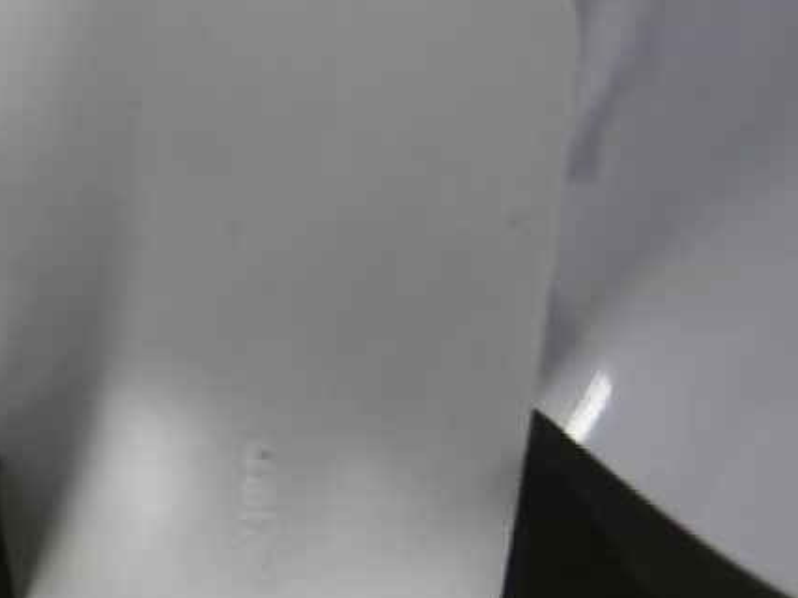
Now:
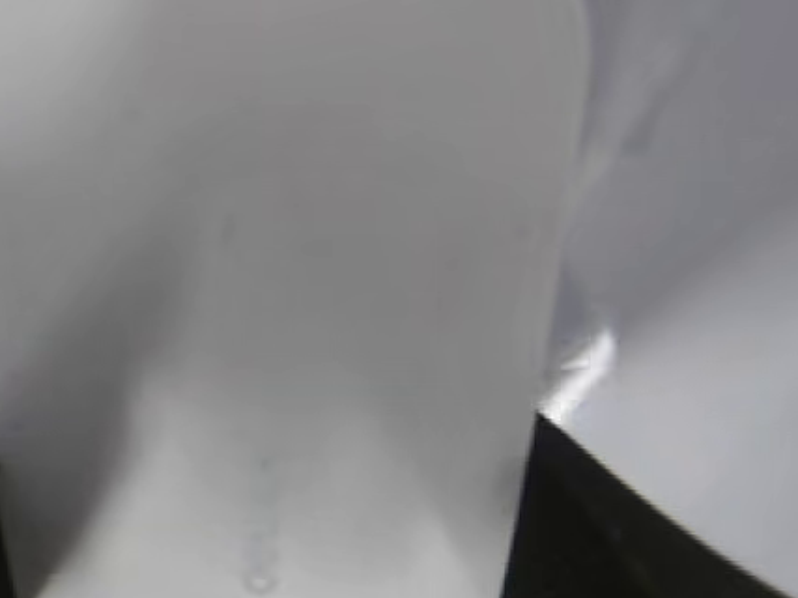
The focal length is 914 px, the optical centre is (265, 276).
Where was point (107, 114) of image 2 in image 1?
out of view
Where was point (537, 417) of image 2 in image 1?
on the gripper
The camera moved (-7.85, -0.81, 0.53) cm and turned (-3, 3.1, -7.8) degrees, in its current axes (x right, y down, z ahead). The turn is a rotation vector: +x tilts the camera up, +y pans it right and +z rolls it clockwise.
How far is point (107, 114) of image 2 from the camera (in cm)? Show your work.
Match in image 1: out of view, so can't triangulate
Depth by eye ≈ 9.6 cm
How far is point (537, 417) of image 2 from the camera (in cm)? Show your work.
Match in image 1: it moves with the camera, so can't triangulate
Depth by eye ≈ 11.2 cm
